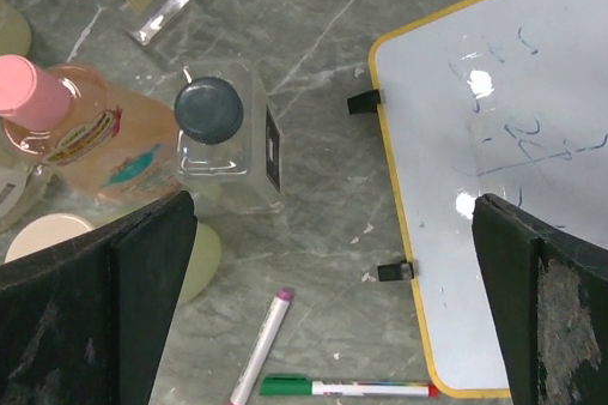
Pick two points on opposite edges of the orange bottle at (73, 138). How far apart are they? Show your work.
True span ~ 6.3 cm
Opposite edges: (56, 172), (104, 79)
Span in pixels = sqrt((104 - 56)**2 + (172 - 79)**2) = 105 px
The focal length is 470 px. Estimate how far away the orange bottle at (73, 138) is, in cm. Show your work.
Distance from the camera = focal length * true span / span in pixels = 470 * 6.3 / 105 = 28.2 cm
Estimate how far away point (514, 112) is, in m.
0.352
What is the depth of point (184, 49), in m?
0.452
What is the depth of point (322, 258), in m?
0.405
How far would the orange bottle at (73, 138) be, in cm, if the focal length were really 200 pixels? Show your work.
Distance from the camera = focal length * true span / span in pixels = 200 * 6.3 / 105 = 12.0 cm
